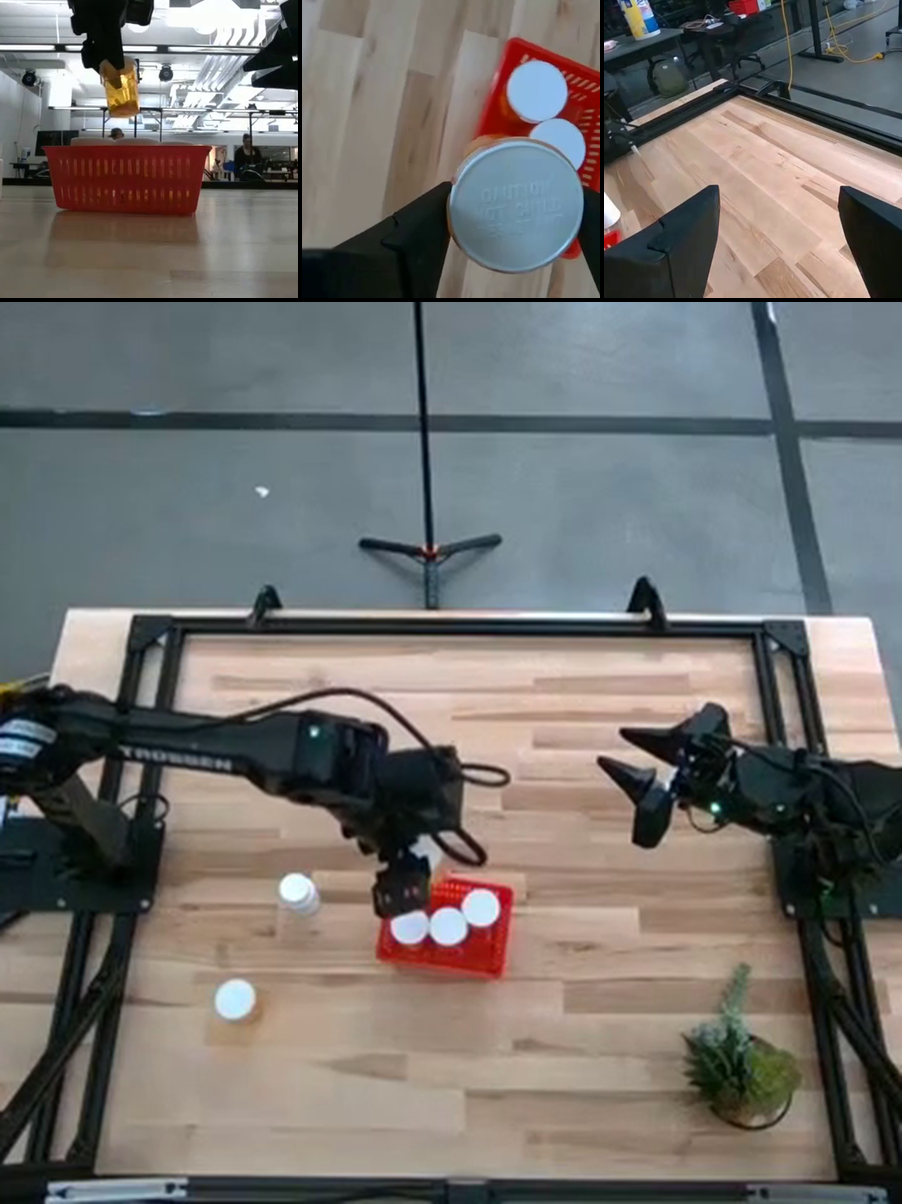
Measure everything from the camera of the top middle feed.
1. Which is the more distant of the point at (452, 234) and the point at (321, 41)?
The point at (321, 41)
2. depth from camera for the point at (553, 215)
0.09 m
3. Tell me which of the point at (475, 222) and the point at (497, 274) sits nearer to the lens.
The point at (475, 222)
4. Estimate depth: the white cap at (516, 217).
0.09 m
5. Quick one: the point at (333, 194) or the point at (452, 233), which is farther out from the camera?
The point at (333, 194)
